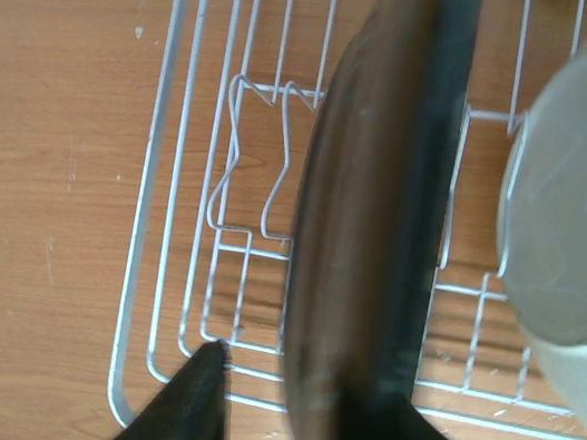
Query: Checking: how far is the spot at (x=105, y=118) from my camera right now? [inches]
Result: 12.3 inches
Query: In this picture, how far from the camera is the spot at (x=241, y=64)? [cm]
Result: 30.5 centimetres
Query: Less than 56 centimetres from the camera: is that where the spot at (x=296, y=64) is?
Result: Yep
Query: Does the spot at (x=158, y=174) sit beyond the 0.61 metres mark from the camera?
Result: Nope
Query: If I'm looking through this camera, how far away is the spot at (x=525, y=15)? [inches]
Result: 11.2 inches
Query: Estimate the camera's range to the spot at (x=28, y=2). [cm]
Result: 31.6 centimetres
